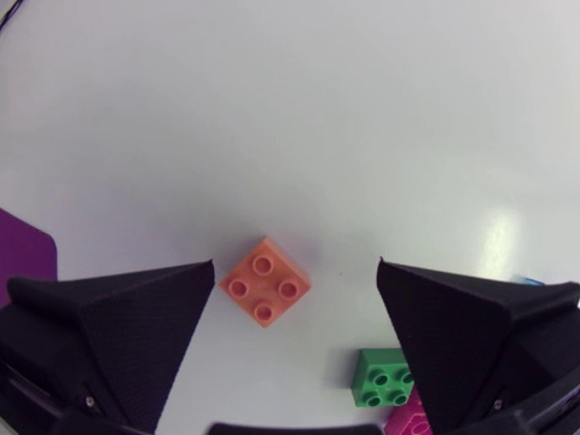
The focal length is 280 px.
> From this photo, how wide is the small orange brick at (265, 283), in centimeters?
3.1
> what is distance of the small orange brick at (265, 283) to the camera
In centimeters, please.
12.0
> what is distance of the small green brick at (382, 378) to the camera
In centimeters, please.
11.7
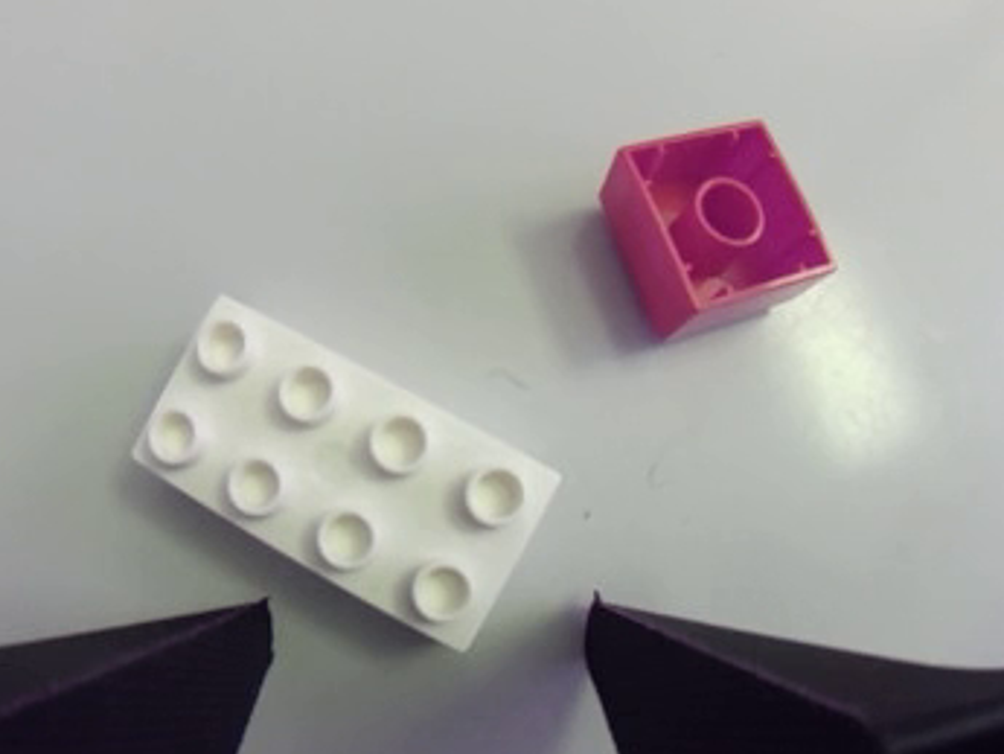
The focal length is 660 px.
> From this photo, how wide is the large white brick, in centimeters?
3.1
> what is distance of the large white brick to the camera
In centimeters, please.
10.0
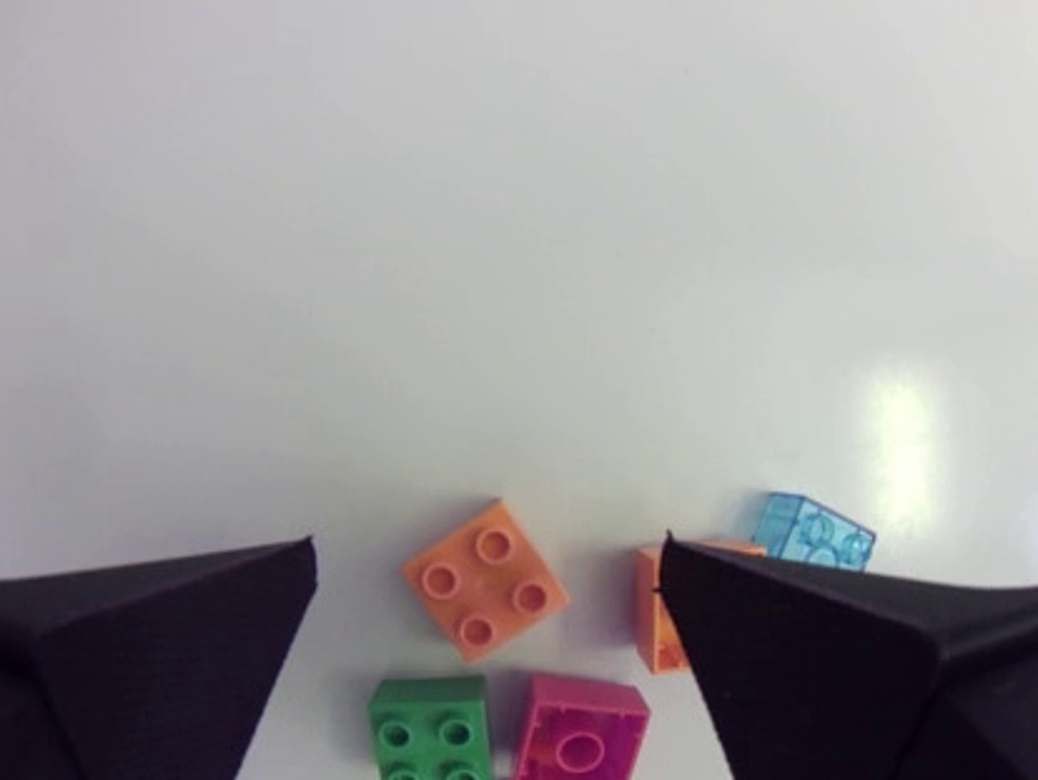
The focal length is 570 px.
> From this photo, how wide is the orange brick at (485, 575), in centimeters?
3.2
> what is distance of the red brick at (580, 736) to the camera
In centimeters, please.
13.4
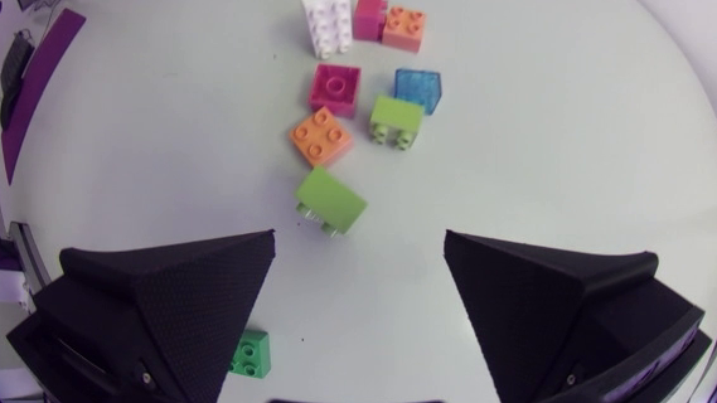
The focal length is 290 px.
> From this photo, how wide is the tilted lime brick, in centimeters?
2.2
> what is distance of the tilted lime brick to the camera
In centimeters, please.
13.2
